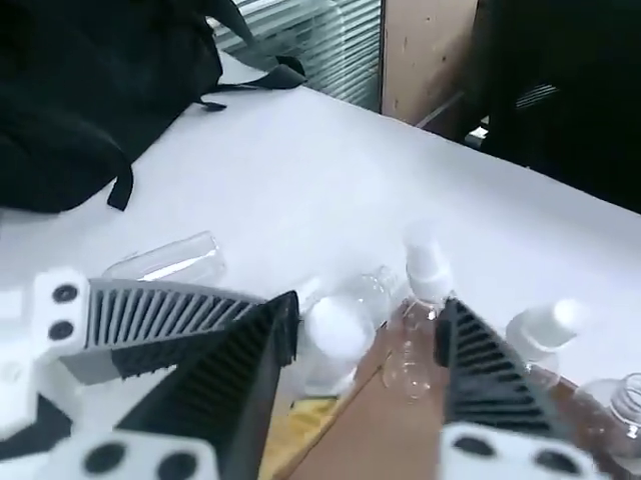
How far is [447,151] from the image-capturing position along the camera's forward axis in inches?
19.01

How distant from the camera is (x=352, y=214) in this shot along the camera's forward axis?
429mm

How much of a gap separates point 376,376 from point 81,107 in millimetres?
398

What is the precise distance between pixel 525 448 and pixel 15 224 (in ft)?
1.62

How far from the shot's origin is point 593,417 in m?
0.21

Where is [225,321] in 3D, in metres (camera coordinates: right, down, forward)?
(-0.029, 0.028, 0.148)

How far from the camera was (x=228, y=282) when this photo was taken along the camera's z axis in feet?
1.26

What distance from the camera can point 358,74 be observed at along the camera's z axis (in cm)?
104.9

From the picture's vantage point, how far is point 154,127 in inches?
21.46

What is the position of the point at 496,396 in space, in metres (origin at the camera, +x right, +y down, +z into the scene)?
(0.040, 0.036, 0.101)

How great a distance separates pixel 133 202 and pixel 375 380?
29.7 cm

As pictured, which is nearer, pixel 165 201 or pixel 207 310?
pixel 207 310

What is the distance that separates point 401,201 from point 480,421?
1.160 feet

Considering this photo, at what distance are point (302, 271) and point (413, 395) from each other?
0.13m

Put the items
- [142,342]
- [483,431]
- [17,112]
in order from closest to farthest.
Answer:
1. [483,431]
2. [142,342]
3. [17,112]

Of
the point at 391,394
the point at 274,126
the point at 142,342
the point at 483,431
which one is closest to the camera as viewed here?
the point at 483,431

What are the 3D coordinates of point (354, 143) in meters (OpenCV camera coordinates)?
(0.043, -0.101, 0.503)

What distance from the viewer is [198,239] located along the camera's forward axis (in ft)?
1.37

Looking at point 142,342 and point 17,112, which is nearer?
point 142,342

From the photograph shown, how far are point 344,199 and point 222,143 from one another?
0.17 metres

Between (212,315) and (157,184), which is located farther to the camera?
(157,184)

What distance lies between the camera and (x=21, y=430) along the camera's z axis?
109 millimetres

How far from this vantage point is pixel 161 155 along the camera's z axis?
0.51 m
